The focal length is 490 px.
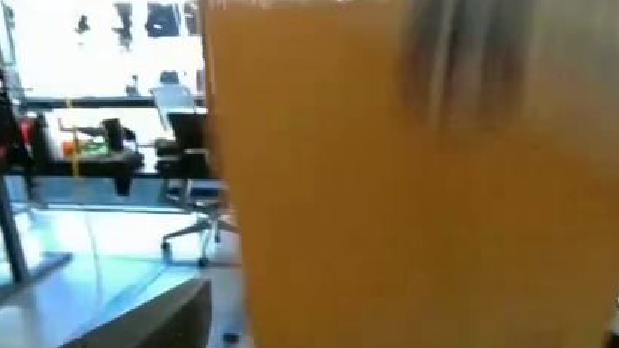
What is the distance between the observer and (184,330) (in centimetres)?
8.8

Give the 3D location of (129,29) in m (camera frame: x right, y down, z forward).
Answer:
(-1.283, -1.028, 3.552)

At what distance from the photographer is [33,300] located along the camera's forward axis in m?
2.596

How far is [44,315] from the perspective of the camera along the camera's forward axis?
245.6cm

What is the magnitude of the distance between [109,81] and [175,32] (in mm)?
625

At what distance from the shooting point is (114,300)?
2.572 m

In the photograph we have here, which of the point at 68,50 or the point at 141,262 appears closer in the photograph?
the point at 141,262

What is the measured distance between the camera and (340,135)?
57 mm

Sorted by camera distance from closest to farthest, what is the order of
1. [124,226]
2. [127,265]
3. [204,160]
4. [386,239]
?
[386,239] < [204,160] < [127,265] < [124,226]

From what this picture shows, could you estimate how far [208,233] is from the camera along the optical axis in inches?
128.27

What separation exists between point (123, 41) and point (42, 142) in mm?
1638

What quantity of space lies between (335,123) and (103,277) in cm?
311.2

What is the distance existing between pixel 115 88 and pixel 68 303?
5.632ft

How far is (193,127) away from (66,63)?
1927mm

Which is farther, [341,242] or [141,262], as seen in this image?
[141,262]

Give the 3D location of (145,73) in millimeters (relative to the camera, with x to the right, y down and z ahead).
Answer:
(-1191, -724, 3608)

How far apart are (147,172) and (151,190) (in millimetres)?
1201

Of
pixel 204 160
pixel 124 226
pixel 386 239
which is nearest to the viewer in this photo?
pixel 386 239

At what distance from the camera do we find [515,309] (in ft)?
0.208

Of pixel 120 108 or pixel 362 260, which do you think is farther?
pixel 120 108

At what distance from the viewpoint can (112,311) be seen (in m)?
2.469

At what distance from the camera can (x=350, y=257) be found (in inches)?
2.40

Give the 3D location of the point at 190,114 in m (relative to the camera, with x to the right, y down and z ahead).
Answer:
(-0.556, -0.276, 2.308)
